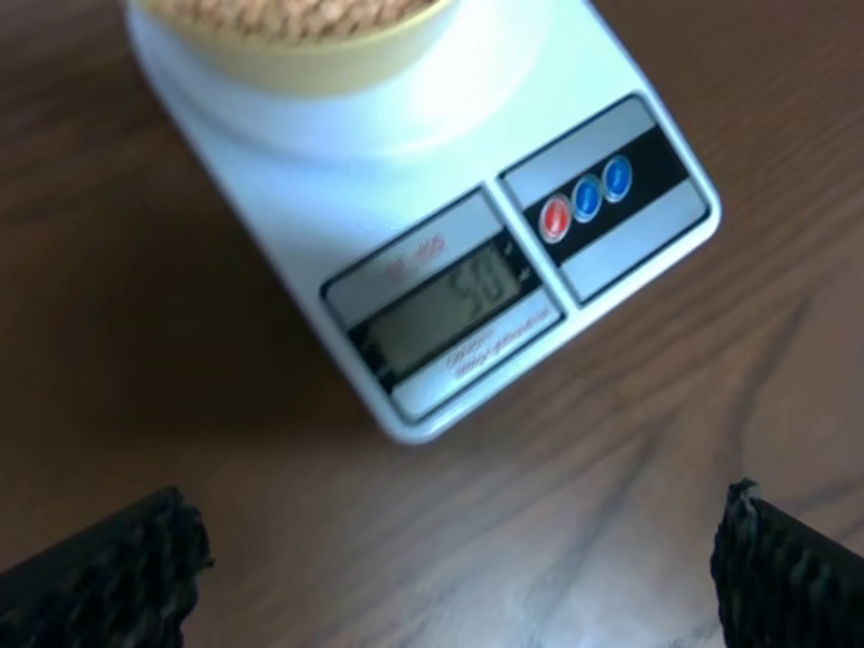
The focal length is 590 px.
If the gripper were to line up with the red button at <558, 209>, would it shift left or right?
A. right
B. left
A

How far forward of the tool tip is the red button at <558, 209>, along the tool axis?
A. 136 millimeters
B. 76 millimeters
A

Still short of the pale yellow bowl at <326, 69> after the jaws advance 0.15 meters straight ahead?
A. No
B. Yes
A

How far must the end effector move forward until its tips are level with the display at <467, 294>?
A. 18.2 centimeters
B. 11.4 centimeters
B

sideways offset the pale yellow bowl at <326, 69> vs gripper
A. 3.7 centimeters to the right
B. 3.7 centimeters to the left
B

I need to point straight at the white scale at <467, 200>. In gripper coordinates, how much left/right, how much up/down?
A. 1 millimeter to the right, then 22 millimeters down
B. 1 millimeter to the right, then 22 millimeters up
B

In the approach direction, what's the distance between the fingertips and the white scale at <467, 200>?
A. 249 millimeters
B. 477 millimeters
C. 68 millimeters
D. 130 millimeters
D

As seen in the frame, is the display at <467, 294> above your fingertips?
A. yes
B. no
A

